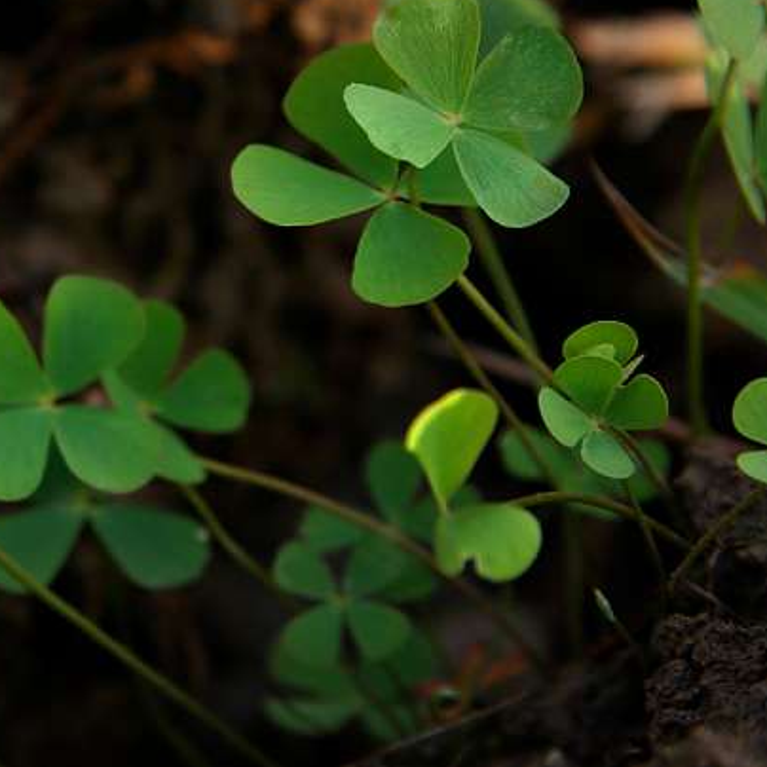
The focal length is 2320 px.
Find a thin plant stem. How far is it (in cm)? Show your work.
Position in the image: (695, 251)
Edges: (692, 426), (733, 65)
Span in the image = sqrt((733 - 692)**2 + (426 - 65)**2) = 363 px
True span ~ 3.6 cm
Distance = focal length * true span / span in the image = 2320 * 3.6 / 363 = 23.0 cm
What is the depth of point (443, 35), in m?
0.215
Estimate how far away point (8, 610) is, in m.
0.291
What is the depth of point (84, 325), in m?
0.241
